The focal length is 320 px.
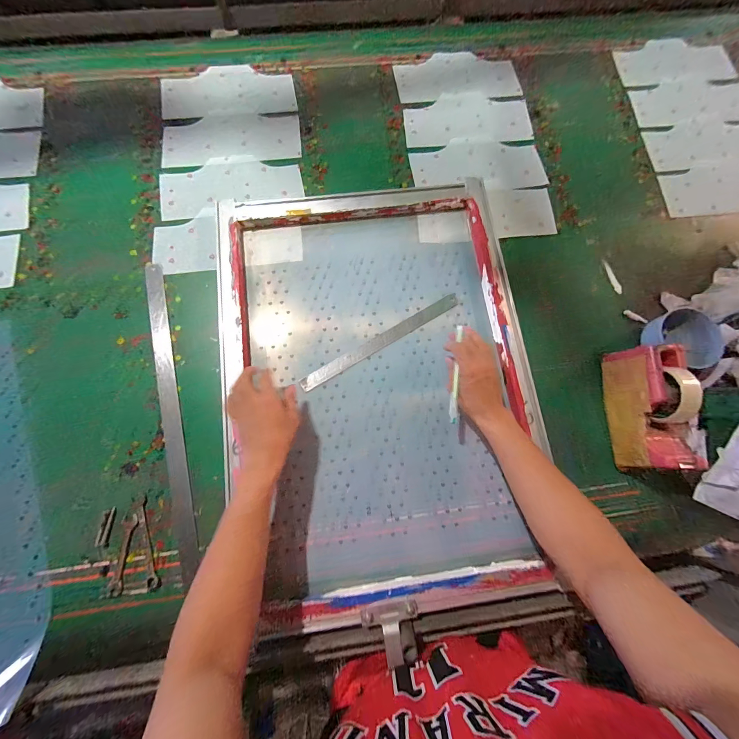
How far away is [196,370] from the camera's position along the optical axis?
0.566 metres

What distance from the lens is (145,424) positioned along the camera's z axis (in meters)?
0.546

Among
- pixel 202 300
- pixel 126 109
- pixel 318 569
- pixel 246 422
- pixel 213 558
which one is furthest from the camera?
pixel 126 109

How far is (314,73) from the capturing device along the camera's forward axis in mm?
713

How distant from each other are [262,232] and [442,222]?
1.192 ft

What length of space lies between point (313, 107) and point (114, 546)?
91.2 centimetres

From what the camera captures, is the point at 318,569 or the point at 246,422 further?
the point at 318,569

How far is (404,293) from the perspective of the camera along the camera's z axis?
0.615m

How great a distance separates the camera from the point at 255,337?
1.914ft

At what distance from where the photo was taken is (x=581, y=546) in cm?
38.2

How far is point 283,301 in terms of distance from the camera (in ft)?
1.983

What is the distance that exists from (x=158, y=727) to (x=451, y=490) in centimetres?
42.7

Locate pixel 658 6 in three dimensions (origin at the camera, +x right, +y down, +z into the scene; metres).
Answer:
(0.727, -0.914, 0.800)

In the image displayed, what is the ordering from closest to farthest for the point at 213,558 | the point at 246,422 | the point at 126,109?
the point at 213,558, the point at 246,422, the point at 126,109

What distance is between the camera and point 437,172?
679 millimetres

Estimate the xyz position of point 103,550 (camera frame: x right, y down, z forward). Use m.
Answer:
(-0.419, 0.285, 0.501)

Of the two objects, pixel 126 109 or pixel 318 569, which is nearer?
pixel 318 569

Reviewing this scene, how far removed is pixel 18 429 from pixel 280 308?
48.1 centimetres

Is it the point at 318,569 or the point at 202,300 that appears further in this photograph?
the point at 202,300

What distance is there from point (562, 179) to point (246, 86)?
2.318ft

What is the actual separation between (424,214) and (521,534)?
0.616 m

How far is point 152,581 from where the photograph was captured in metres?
0.491

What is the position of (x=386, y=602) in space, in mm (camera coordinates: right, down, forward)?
(25, 350, 477)
